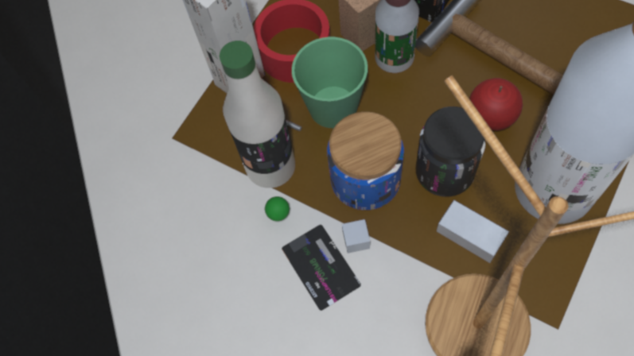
The point at <380, 79> lies at roughly 33.4 in from the camera.
Measured from the camera, the box seen at <219, 18> is 28.0 in away.
The distance between the lens and the bottle seen at <599, 114> is 21.7 in.
The point at <543, 351> sits 27.7 in from the camera.
The image puts the point at <556, 338> at a depth of 27.9 in.
